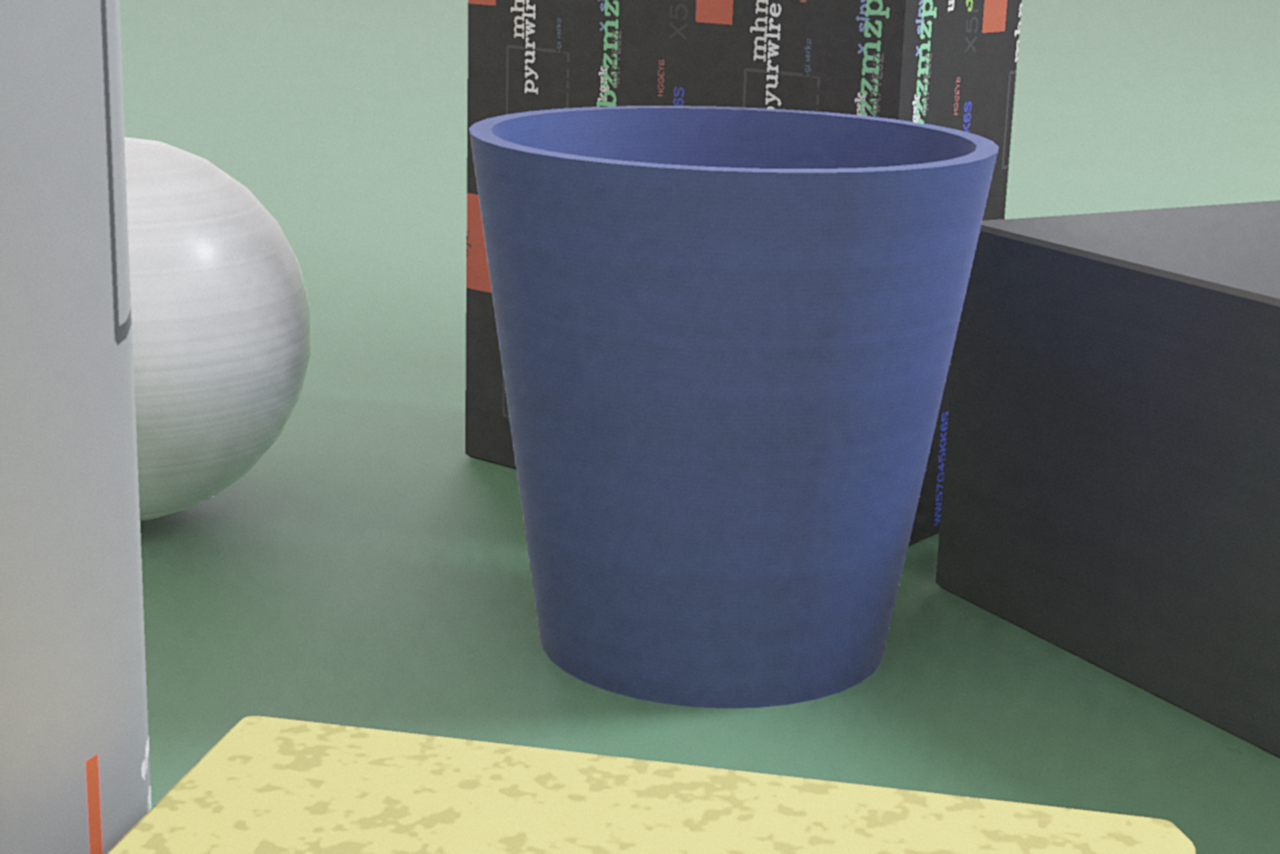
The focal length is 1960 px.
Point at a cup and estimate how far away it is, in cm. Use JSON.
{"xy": [723, 381], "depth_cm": 25.5}
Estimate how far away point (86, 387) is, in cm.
17.7
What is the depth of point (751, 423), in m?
0.26
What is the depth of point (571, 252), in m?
0.26
